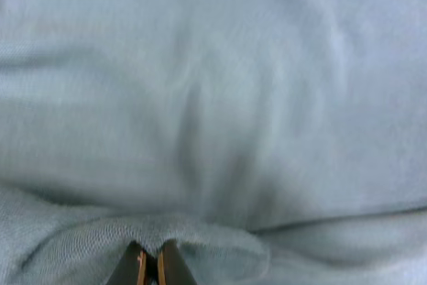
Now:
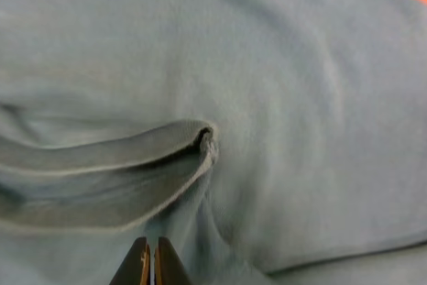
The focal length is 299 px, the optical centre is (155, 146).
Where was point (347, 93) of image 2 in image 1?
[352, 63]
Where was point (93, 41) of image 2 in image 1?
[107, 2]
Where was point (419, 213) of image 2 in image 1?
[417, 183]
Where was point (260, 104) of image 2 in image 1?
[265, 68]
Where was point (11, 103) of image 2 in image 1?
[33, 56]
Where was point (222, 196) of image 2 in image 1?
[224, 152]
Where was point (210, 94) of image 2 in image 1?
[216, 57]
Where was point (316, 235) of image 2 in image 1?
[313, 195]
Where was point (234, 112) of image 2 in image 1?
[239, 75]
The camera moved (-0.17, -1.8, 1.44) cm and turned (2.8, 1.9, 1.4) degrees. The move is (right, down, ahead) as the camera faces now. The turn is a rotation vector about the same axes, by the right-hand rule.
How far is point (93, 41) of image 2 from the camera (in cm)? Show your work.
Match in image 1: (107, 2)
Lens distortion: small
Without the rotation = (107, 2) rotated by (-2.8, -1.9, -1.4) degrees = (95, 20)
Parallax in y = 20 - 41 = -21 px
Pixels from centre = 20 - 146 = -126 px
Depth = (focal length · move down - pixels from centre · move ahead) / parallax = (299 · (-1.8) - (-126) · 1.44) / (-21) = (-538.2 - (-181.44)) / (-21) = -356.76 / (-21) = 17.0 cm
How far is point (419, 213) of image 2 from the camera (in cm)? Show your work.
Match in image 1: (417, 183)
Lens distortion: too large to triangulate
Estimated depth ≈ 25.1 cm
